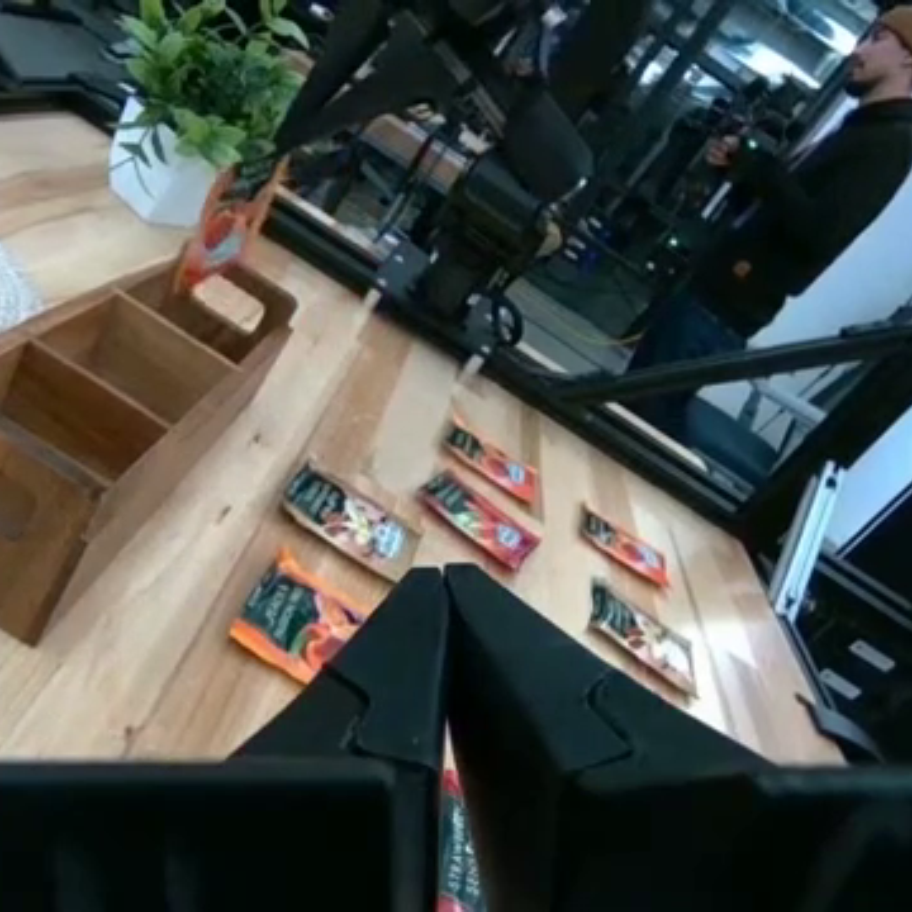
**Question:** Swinging the camera right or left would put the brown wooden three-compartment tray at 21,452 farther from the centre of view. Which is it?
**Answer:** right

**Question:** Does dragging the brown wooden three-compartment tray at 21,452 rightward take it away from the middle of the image?
**Answer:** no

